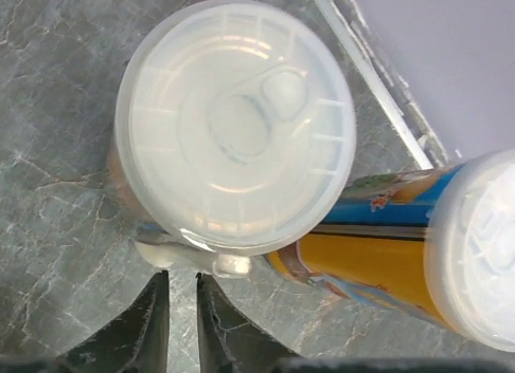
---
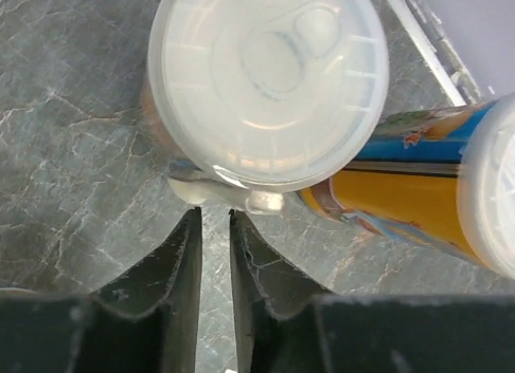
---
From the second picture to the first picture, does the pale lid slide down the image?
yes
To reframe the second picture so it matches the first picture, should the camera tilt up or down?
up
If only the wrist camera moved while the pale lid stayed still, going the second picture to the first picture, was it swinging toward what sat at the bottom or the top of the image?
the top
